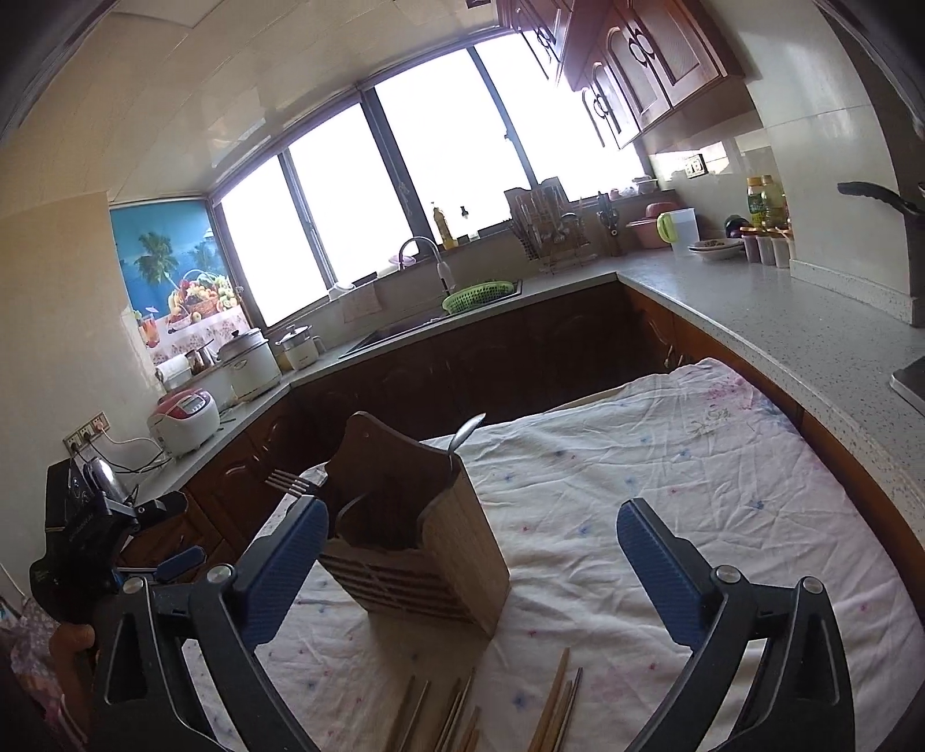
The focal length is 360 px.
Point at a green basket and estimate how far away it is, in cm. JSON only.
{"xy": [483, 293], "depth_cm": 129.6}
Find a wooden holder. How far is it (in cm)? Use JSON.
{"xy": [396, 505], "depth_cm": 25.7}
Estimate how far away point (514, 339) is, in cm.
124.6
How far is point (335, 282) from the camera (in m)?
1.990
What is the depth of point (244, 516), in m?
1.043
